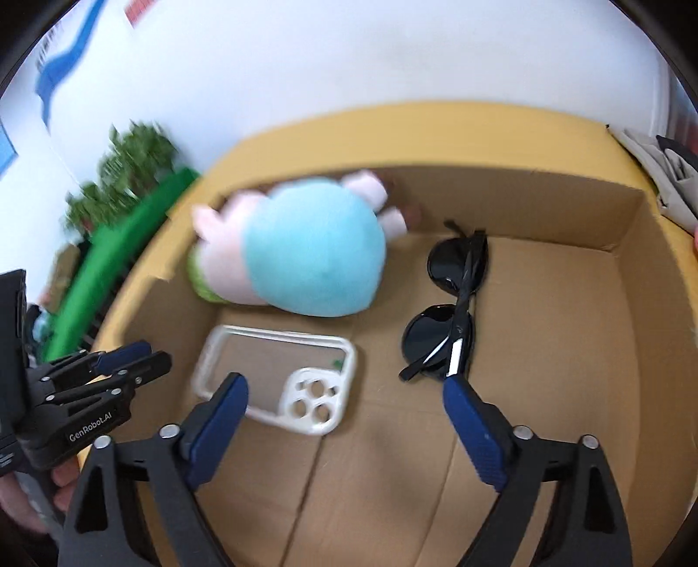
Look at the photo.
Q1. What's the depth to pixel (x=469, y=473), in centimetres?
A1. 12.6 cm

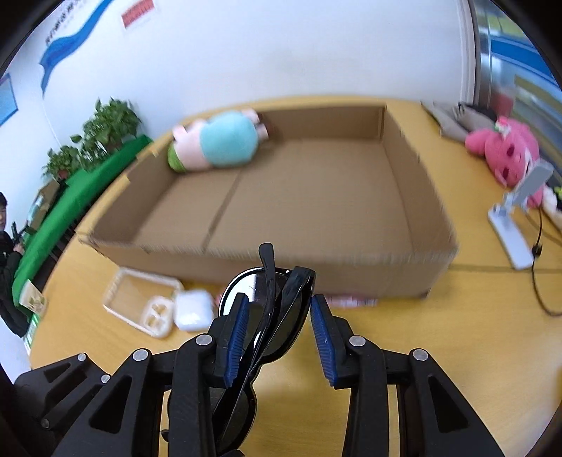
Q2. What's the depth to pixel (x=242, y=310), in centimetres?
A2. 9.7 cm

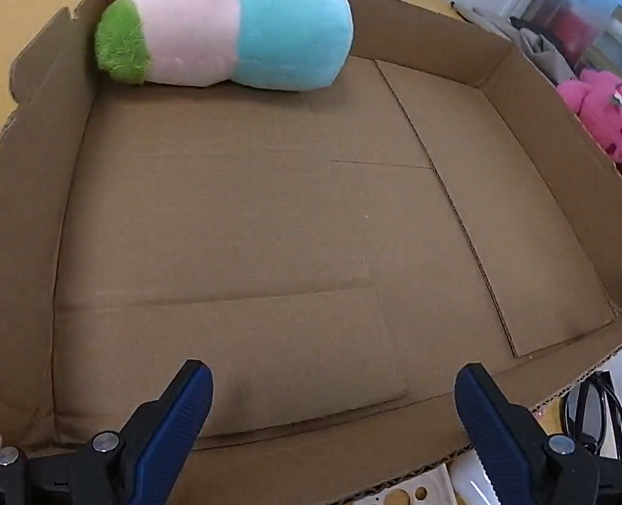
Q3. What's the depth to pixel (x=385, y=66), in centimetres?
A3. 34.7 cm

